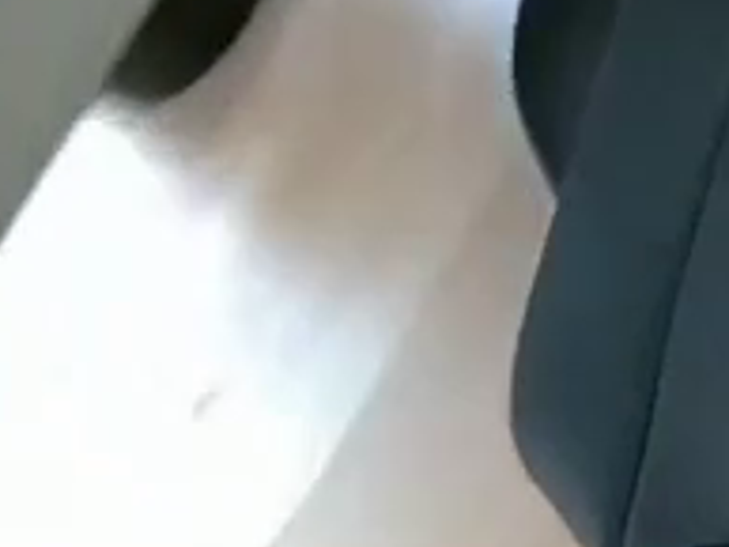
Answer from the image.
Operator: Estimate depth: the surface at (458, 405). Roughly is fine.
Robot: It's about 254 mm away.
Operator: What's the z-distance of the surface at (651, 367) from the camera? Roughly is fine.
Robot: The surface at (651, 367) sits about 116 mm away.
Operator: Quick one: the surface at (662, 533) nearer the lens than the surface at (568, 416)?
Robot: Yes.
